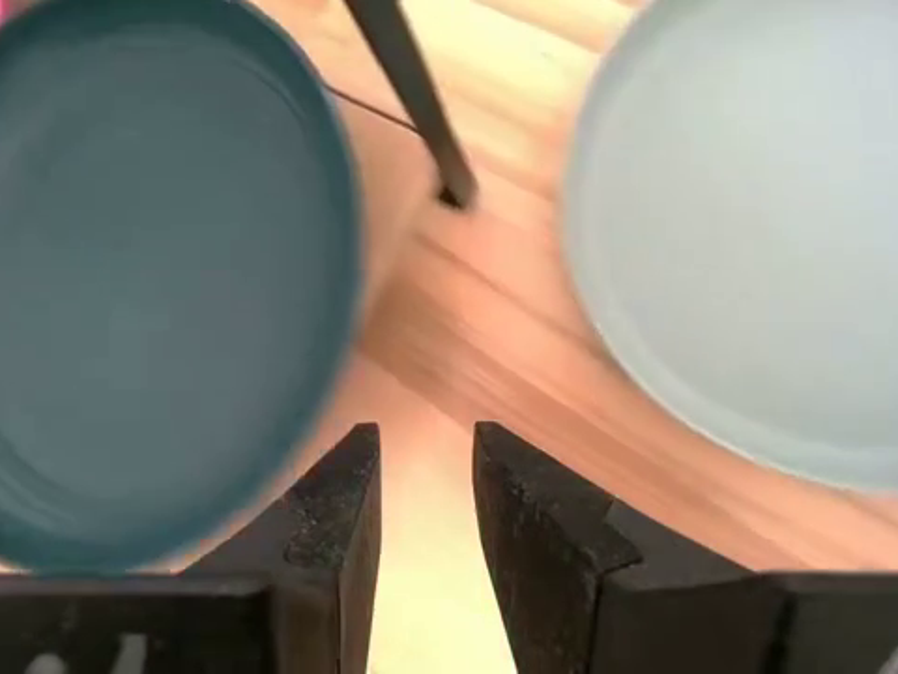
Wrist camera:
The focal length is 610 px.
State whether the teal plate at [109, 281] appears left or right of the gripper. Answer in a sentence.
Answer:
In this image, the teal plate at [109, 281] sits on the gripper's left.
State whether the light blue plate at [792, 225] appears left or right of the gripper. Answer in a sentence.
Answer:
In this image, the light blue plate at [792, 225] sits on the gripper's right.
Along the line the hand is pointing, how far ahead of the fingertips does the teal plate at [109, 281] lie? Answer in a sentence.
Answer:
For the fingertips to be even with the teal plate at [109, 281], the arm must advance 10.7 cm.
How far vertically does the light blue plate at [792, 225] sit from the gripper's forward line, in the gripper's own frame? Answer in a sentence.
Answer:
The up/down offset of the light blue plate at [792, 225] from the tool axis, in the tool frame, is 1.9 cm up.
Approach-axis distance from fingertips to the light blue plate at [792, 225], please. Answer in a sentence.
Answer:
Depth-wise, along the approach, the light blue plate at [792, 225] lies in front of the fingers by 11.6 cm.
